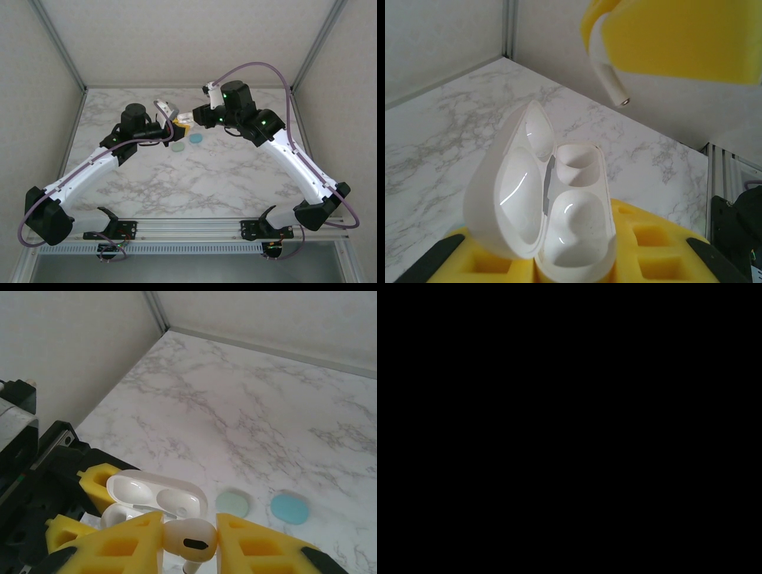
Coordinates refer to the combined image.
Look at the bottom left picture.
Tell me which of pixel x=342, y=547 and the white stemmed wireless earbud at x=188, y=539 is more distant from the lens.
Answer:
pixel x=342, y=547
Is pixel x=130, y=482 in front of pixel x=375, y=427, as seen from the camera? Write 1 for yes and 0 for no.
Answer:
1
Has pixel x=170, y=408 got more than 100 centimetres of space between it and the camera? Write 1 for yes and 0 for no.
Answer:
0
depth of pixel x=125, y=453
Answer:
57.9 centimetres
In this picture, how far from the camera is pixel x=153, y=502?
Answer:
13.6 centimetres
